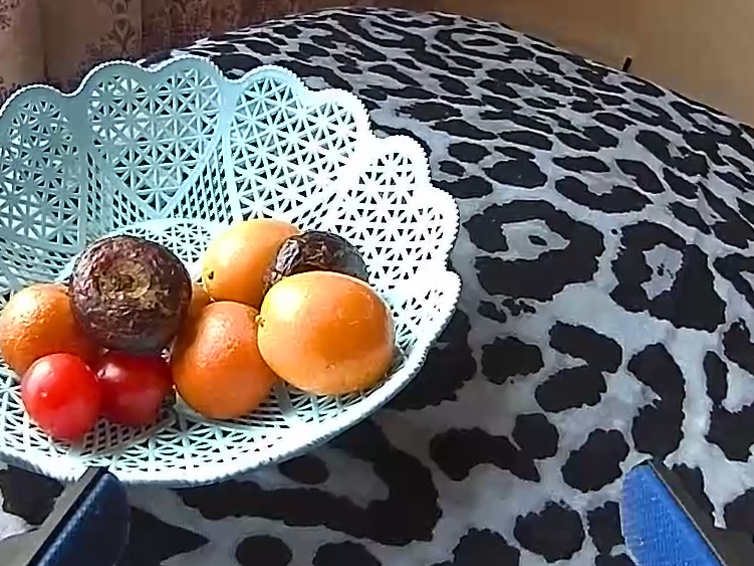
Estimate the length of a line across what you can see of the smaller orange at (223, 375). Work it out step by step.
Real size ~ 3.9 cm
Opposite edges: (202, 306), (237, 418)
Size in pixels = sqrt((237 - 202)**2 + (418 - 306)**2) = 117 px
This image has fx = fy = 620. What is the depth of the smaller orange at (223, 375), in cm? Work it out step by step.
Distance from the camera = focal length * real size / size in pixels = 620 * 3.9 / 117 = 20.7 cm
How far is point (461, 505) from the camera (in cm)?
19.7
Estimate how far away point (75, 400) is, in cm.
17.1
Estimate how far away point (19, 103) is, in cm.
24.0
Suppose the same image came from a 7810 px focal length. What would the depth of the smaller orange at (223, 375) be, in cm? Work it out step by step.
Distance from the camera = focal length * real size / size in pixels = 7810 * 3.9 / 117 = 260.3 cm
